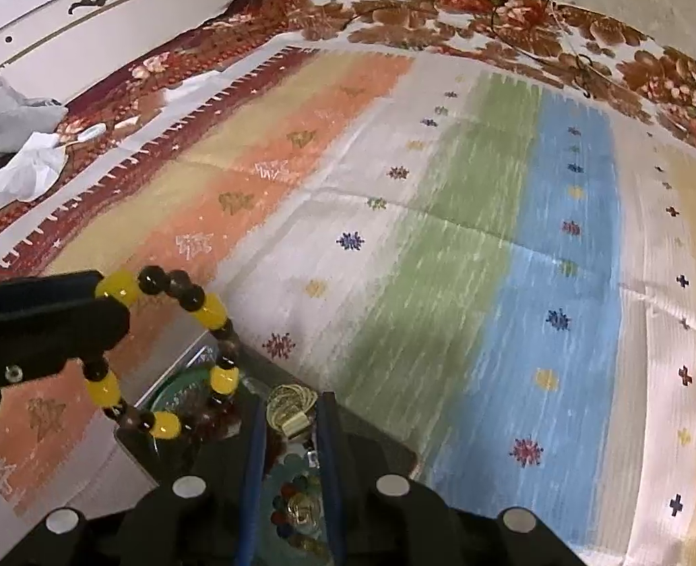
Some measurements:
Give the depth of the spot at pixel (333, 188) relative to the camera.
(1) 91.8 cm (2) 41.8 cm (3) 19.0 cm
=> 2
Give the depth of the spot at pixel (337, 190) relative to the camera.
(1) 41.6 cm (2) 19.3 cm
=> 1
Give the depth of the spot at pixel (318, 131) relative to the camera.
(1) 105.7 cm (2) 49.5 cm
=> 2
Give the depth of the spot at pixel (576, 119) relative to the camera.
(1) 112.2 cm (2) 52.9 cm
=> 2
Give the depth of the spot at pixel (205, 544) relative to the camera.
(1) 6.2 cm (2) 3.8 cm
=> 1
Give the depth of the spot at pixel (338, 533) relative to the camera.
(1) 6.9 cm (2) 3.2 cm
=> 1
